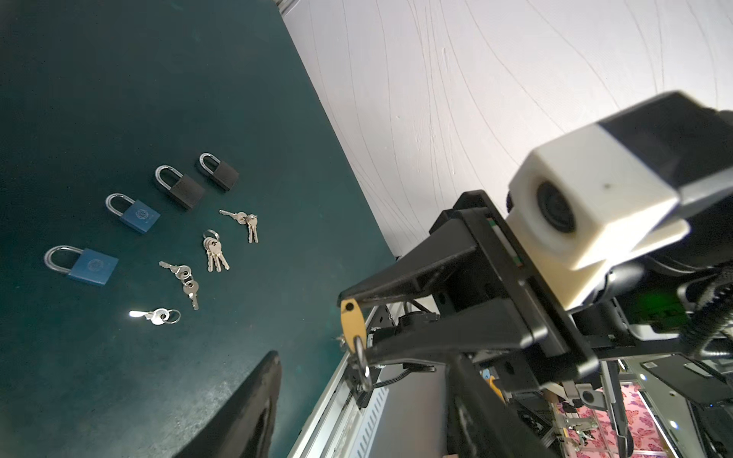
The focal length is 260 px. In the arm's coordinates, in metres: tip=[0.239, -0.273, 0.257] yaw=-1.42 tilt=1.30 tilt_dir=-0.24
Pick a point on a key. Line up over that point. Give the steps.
Key: pixel (192, 285)
Where the gripper would land: (113, 401)
Gap right in the image ~ 0.023 m
Gap up in the image ~ 0.101 m
Image right, in the arm's axes = (cos(yaw), sin(yaw)) = (cos(-1.42), sin(-1.42)) = (0.150, -0.989)
Image up, in the arm's axes = (-sin(yaw), cos(yaw)) = (0.989, 0.150)
Move = gap right * image right + gap up * image up = 0.023 * (0.150, -0.989) + 0.101 * (0.989, 0.150) = (0.103, -0.008) m
Target = tip + move = (0.239, -0.273) + (0.103, -0.008) = (0.342, -0.281) m
Distance to move = sqrt(0.103**2 + (-0.008)**2) = 0.103 m
Already lined up (within 0.02 m)? 0.103 >= 0.02, so no
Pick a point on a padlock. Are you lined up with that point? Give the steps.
Padlock: pixel (138, 216)
Where the gripper would land: (113, 401)
Gap right in the image ~ -0.049 m (measured parallel to the ground, though from here the point appears right of the landing spot)
Gap up in the image ~ 0.142 m
Image right, in the arm's axes = (cos(yaw), sin(yaw)) = (cos(-1.42), sin(-1.42)) = (0.150, -0.989)
Image up, in the arm's axes = (-sin(yaw), cos(yaw)) = (0.989, 0.150)
Move = gap right * image right + gap up * image up = -0.049 * (0.150, -0.989) + 0.142 * (0.989, 0.150) = (0.133, 0.070) m
Target = tip + move = (0.239, -0.273) + (0.133, 0.070) = (0.372, -0.203) m
Distance to move = sqrt(0.133**2 + 0.070**2) = 0.150 m
Lined up (within 0.02 m)? 0.150 >= 0.02, so no
